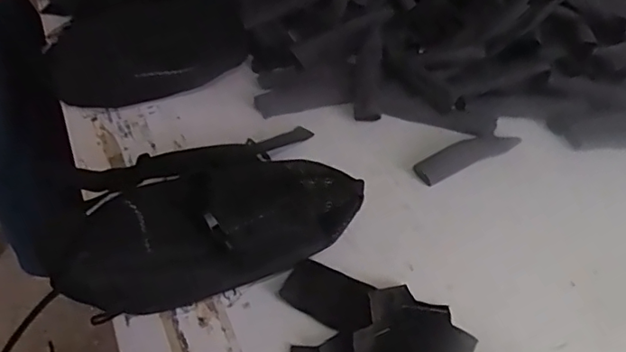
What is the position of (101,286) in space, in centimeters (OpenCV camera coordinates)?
(-17.7, 9.2, 46.1)

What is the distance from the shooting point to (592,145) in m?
0.68

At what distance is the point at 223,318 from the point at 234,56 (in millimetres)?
384

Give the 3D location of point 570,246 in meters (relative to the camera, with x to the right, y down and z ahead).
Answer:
(0.271, 0.074, 0.579)

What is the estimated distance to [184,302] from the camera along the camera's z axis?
19.46 inches

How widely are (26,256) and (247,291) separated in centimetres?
106.3

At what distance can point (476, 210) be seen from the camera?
59.8cm

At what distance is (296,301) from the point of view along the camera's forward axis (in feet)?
1.68

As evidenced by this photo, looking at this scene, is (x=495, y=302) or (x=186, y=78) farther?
(x=186, y=78)

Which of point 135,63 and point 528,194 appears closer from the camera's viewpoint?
point 528,194

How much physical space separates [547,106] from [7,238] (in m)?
1.29

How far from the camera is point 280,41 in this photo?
2.529 ft

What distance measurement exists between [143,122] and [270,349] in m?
0.35

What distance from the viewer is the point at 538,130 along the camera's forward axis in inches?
27.17

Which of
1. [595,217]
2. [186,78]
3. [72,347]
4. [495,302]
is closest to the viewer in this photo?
[495,302]

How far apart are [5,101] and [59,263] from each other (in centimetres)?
47.1

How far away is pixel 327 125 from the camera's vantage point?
690 mm

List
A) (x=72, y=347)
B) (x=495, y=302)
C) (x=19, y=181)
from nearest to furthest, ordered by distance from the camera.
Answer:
(x=495, y=302) → (x=19, y=181) → (x=72, y=347)

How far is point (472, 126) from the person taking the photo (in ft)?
2.25

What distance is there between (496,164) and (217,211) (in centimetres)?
33.7

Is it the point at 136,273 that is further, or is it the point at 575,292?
the point at 575,292

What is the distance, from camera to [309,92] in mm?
731

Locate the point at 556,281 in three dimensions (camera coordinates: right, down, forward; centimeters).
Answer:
(24.2, 10.4, 54.7)
